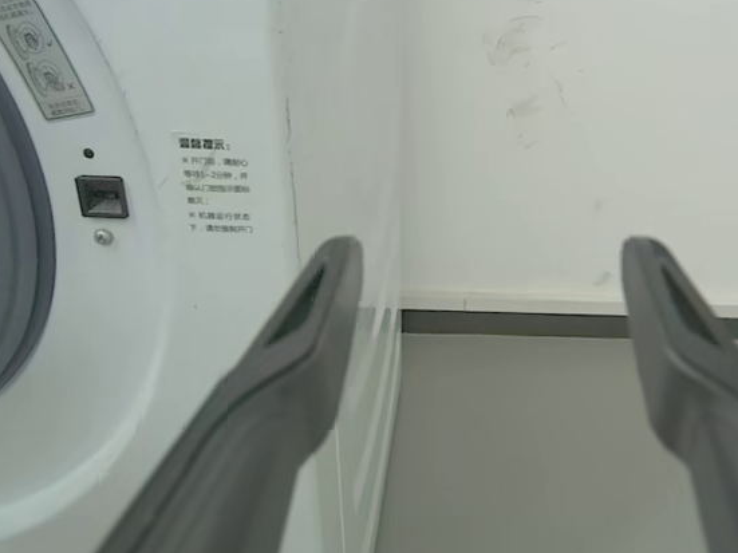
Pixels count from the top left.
1. Estimate depth: point column 141, row 93. Roughly is fine.
Approximately 30 centimetres.
2. Estimate the camera's range to the white wall at column 646, row 12. Roughly is fine.
Approximately 80 centimetres.
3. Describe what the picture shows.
Two grey gripper fingers reach toward the front corner of a white front-loading laundry machine with Chinese labels, beside a scuffed white wall and a plain grey floor.
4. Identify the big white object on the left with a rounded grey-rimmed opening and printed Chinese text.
It is a front-loading laundry machine, such as a washer or dryer.
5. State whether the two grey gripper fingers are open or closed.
Open, spread apart
6. Work out how far the white wall at column 646, row 12 is from point column 141, row 93. Roughly is fine.
Approximately 73 centimetres.
